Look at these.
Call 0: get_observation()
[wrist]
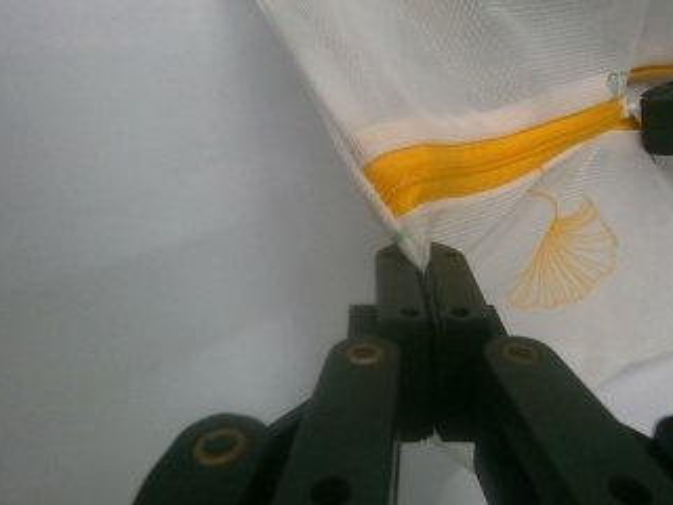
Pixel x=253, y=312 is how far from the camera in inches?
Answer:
5.3 inches.
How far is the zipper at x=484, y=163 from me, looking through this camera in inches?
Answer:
5.4 inches.
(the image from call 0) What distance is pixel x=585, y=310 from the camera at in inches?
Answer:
6.3 inches.
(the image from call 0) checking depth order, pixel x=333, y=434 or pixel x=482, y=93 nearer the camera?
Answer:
Pixel x=333, y=434.
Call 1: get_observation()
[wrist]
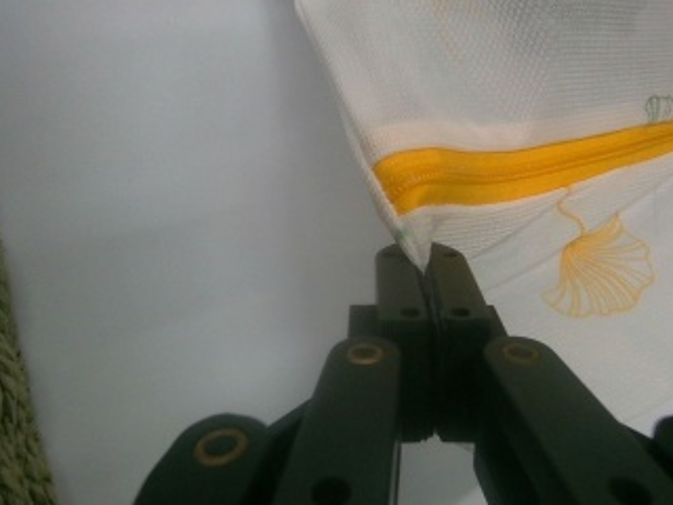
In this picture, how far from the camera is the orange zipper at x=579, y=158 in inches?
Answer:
7.3 inches.
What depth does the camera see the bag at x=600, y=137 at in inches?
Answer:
7.7 inches.
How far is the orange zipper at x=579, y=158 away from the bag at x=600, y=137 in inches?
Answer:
0.8 inches.
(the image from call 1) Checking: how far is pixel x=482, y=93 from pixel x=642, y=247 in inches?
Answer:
3.8 inches.
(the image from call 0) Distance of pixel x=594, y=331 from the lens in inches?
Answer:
6.3 inches.
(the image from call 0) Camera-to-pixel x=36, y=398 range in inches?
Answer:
4.6 inches.
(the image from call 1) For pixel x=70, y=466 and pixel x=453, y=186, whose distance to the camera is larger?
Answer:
Pixel x=453, y=186.
